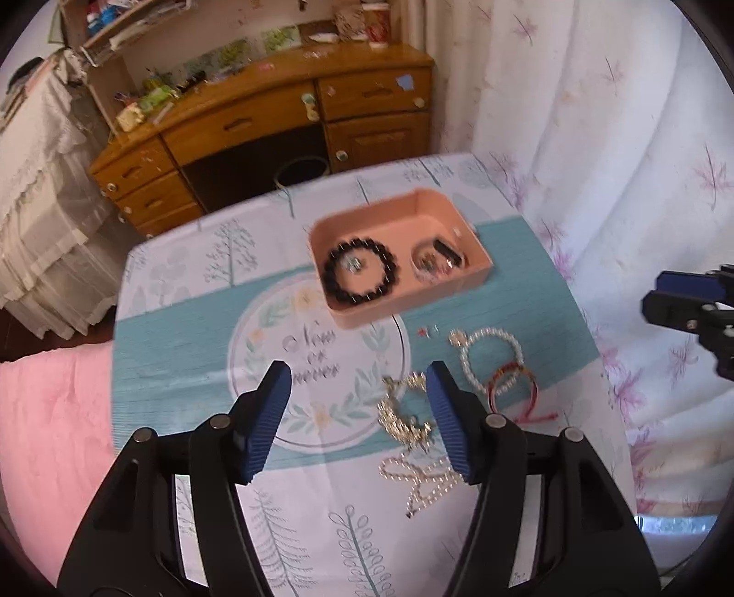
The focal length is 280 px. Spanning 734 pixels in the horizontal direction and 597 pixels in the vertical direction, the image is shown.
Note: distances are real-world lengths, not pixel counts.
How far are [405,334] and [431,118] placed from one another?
800mm

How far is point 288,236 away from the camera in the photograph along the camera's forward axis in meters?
0.376

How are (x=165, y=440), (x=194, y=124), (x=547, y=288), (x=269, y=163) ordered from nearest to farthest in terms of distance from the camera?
1. (x=165, y=440)
2. (x=547, y=288)
3. (x=194, y=124)
4. (x=269, y=163)

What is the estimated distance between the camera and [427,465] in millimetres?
227

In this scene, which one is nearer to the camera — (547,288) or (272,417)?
(272,417)

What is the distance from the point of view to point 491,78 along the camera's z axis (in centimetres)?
41.3

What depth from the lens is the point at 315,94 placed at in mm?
651

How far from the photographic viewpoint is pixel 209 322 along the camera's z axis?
32.3cm

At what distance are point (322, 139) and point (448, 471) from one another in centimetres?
91.0

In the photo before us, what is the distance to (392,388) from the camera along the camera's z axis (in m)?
0.269

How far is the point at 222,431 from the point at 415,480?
224 millimetres

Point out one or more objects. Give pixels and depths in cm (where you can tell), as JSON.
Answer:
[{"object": "pink tray", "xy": [477, 276], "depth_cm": 28.7}, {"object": "black bead bracelet", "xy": [360, 274]}, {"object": "red cord bracelet", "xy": [513, 391]}, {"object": "wooden desk", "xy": [275, 115], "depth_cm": 67.7}, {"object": "white pearl bracelet", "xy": [492, 358]}, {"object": "white curtain", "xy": [596, 137]}]

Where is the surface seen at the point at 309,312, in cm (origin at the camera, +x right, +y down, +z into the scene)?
(-5.7, 2.7, 31.8)

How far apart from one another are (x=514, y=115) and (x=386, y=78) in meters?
0.396

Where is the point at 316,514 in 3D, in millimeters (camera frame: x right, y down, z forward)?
(-42, 220, 210)

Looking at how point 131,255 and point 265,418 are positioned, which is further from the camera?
point 131,255

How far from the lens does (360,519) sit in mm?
205

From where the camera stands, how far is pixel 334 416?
260 mm
